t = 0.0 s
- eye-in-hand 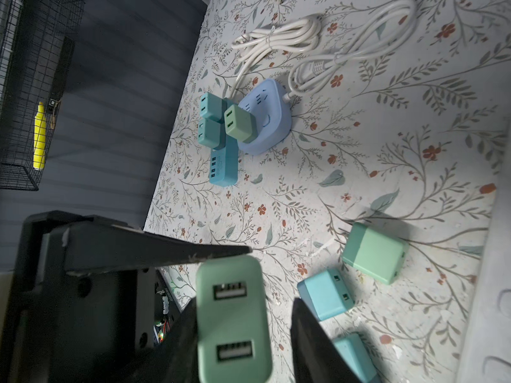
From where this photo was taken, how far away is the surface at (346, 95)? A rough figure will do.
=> ~28 cm
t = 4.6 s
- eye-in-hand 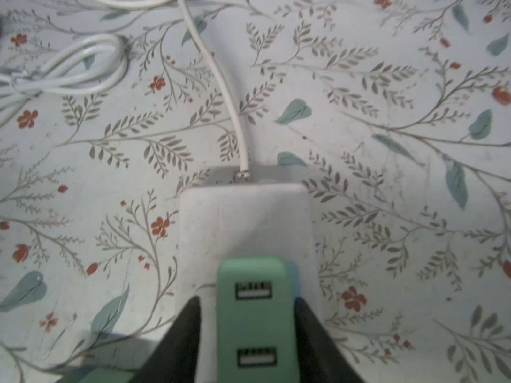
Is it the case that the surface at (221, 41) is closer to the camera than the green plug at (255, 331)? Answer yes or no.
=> no
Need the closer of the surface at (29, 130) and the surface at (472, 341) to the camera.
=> the surface at (472, 341)
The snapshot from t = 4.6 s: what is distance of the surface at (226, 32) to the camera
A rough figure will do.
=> ~19 cm
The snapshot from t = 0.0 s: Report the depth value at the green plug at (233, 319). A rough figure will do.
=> ~8 cm
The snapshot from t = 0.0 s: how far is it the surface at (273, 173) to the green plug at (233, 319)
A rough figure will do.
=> ~28 cm
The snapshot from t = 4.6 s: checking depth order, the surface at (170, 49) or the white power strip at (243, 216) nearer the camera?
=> the white power strip at (243, 216)
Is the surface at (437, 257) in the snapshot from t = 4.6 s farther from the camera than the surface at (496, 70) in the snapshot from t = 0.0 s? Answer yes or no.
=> no
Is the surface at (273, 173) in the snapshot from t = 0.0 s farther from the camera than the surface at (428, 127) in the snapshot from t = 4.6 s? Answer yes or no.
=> yes
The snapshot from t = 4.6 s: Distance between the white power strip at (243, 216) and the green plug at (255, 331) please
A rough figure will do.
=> ~6 cm
